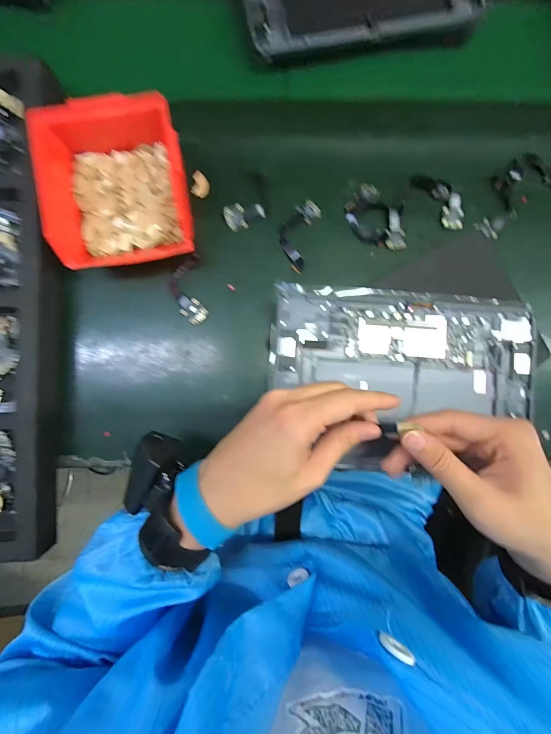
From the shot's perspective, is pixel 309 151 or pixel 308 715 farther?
pixel 309 151

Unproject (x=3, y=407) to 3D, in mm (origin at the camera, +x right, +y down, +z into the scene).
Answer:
(-273, 41, 327)

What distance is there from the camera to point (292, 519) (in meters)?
0.404

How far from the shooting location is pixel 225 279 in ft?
1.147

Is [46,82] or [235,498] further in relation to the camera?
[46,82]

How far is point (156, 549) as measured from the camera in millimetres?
227

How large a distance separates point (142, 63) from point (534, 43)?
0.460 meters

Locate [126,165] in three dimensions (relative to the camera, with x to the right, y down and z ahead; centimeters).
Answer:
(-15.3, -20.6, 33.4)

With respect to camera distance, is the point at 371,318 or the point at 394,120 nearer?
the point at 371,318

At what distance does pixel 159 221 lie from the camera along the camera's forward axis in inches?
13.25

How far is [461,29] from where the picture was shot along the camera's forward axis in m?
0.354

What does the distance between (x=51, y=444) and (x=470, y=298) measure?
0.441m

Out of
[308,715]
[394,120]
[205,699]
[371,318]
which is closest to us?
[205,699]

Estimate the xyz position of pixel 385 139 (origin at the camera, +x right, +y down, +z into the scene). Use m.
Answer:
(0.121, -0.249, 0.357)

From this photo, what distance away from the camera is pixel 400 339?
32.3cm

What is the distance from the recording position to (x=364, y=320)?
323 mm

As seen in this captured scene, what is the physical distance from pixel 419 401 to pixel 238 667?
256 millimetres

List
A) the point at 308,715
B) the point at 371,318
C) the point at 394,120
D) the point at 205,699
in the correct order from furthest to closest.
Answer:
the point at 394,120, the point at 371,318, the point at 308,715, the point at 205,699

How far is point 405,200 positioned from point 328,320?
161 millimetres

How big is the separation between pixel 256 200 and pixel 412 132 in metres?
0.191

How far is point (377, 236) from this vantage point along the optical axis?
34.7 cm

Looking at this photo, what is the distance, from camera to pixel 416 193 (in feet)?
1.153

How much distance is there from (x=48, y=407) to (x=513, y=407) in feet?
1.504
